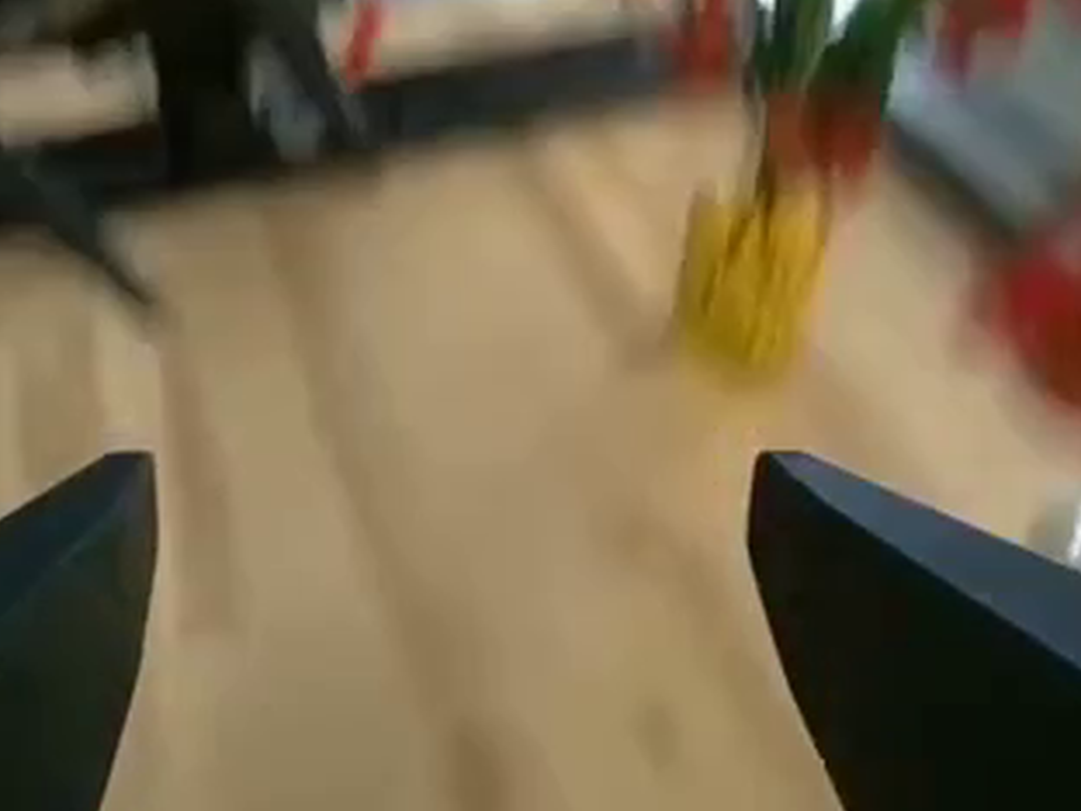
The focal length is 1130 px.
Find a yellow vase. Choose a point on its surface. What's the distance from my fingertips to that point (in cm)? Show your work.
Where the fingertips would meet: at (486, 510), depth ~ 10.9 cm
Yellow vase: at (753, 247), depth ~ 49.2 cm
Ahead = object depth - fingertip depth = 49.2 - 10.9 = 38.3 cm
Right of the fingertips ~ 15.4 cm
Down from the fingertips ~ -4.9 cm
Total distance = sqrt(ahead**2 + right**2 + down**2) = sqrt(38.3**2 + 15.4**2 + (-4.9)**2) = 41.6 cm
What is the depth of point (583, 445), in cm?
49.6
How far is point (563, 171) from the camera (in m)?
0.643
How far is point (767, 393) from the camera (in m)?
0.513
